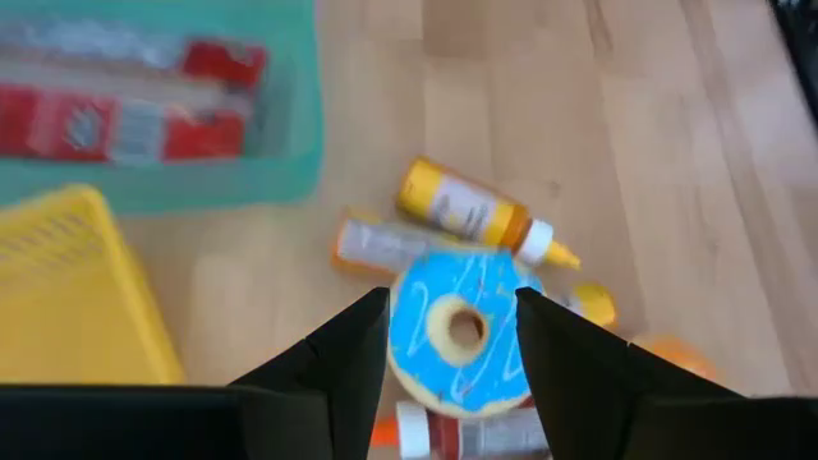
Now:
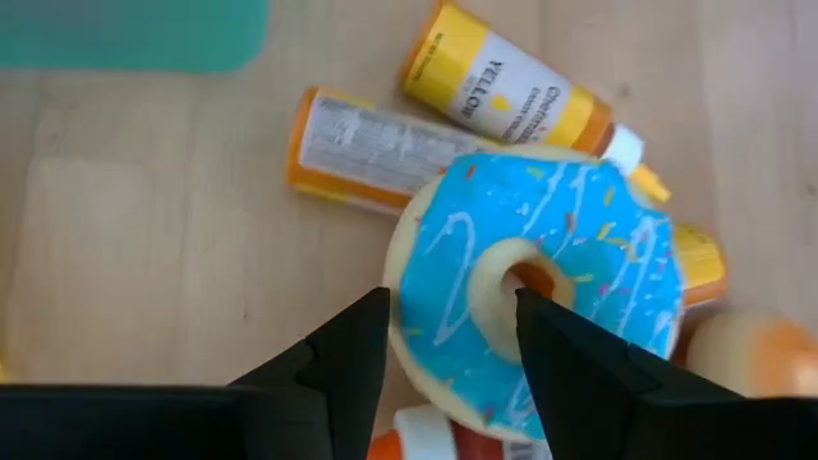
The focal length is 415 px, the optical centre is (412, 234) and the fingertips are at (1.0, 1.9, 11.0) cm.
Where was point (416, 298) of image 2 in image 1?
[397, 330]
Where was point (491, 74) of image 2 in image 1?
[444, 201]
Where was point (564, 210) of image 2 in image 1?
[476, 278]
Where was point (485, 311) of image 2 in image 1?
[437, 335]
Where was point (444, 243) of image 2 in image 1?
[412, 300]
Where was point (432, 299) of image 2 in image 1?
[406, 330]
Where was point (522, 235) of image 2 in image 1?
[454, 293]
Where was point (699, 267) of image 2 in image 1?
[597, 312]
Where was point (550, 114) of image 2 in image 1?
[484, 221]
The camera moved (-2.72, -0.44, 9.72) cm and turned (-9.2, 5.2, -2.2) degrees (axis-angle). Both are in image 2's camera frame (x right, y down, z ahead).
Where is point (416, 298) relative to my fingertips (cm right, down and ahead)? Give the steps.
Same point in image 1: (397, 330)
Lens distortion: small
With the camera's turn undone = (397, 330) rotated by (9.2, -5.2, 2.2) degrees = (357, 261)
Parallax in x = 357 - 416 = -59 px
Pixels from centre = 357 - 412 = -55 px
Depth = (focal length · move right - pixels from centre · move ahead) / parallax = (415 · (-2.72) - (-55) · 9.72) / (-59) = (-1128.8 - (-534.6)) / (-59) = -594.2 / (-59) = 10.1 cm
Right of the camera = (x - centre x) · depth / focal length = (416 - 412) · 10.1 / 415 = 0.1 cm
Down from the camera = (y - centre y) · depth / focal length = (298 - 234) · 10.1 / 415 = 1.6 cm
Offset = (right, down, depth) - fingertips = (0.1, 1.6, 10.1) - (1.0, 1.9, 11.0) = (-0.9, -0.3, -0.9) cm
If I closed now, would that point be between the fingertips? yes
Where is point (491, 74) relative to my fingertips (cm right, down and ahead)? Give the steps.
Same point in image 1: (444, 201)
Lens distortion: small
With the camera's turn undone = (444, 201) rotated by (9.2, -5.2, 2.2) degrees = (409, 133)
Parallax in x = 409 - 491 = -82 px
Pixels from centre = 409 - 412 = -3 px
Depth = (focal length · move right - pixels from centre · move ahead) / parallax = (415 · (-2.72) - (-3) · 9.72) / (-82) = (-1128.8 - (-29.16)) / (-82) = -1099.64 / (-82) = 13.4 cm
Right of the camera = (x - centre x) · depth / focal length = (491 - 412) · 13.4 / 415 = 2.6 cm
Down from the camera = (y - centre y) · depth / focal length = (74 - 234) · 13.4 / 415 = -5.2 cm
Offset = (right, down, depth) - fingertips = (2.6, -5.2, 13.4) - (1.0, 1.9, 11.0) = (1.6, -7.1, 2.4) cm
If I closed now, would that point be between the fingertips? no
